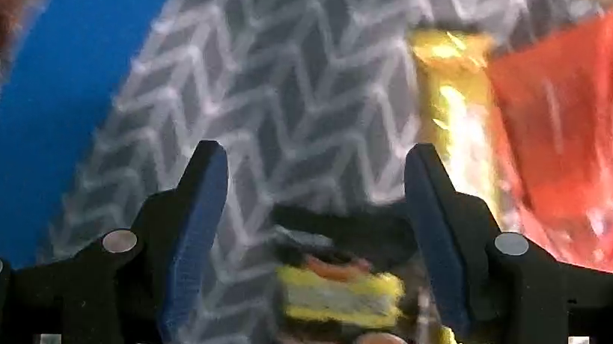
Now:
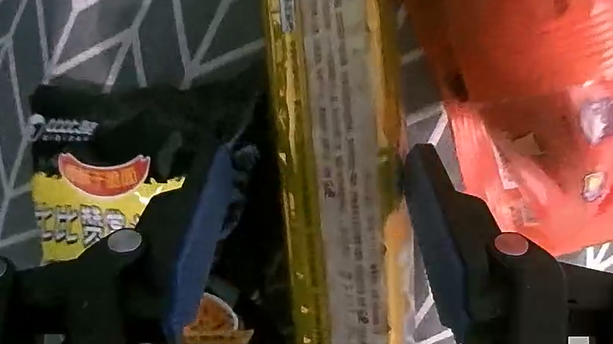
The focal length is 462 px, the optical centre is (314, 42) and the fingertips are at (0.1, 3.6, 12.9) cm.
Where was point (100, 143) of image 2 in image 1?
[336, 252]
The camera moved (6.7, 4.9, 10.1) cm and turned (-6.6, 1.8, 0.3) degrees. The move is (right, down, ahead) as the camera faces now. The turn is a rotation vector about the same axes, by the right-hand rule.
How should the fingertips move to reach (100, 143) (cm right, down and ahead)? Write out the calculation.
Match in image 1: (336, 252)
Lens distortion: too large to triangulate
Depth by eye ≈ 12.2 cm
Right of the camera ≈ -6.2 cm
Down from the camera ≈ 3.0 cm
From the fingertips = (right, down, depth) − fingertips = (-6.2, 3.0, 12.2) − (0.1, 3.6, 12.9) = (-6.3, -0.6, -0.7) cm
Between the fingers? no
